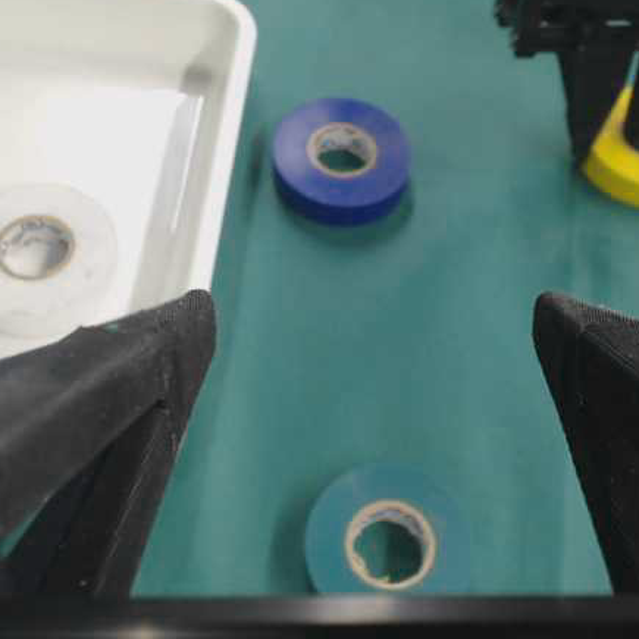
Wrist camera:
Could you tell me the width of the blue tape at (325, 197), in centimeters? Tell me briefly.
Probably around 7 cm.
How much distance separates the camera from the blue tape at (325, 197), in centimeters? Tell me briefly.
48 cm or so.
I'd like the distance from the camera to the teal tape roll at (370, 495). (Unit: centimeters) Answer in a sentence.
The camera is 40 cm from the teal tape roll at (370, 495).
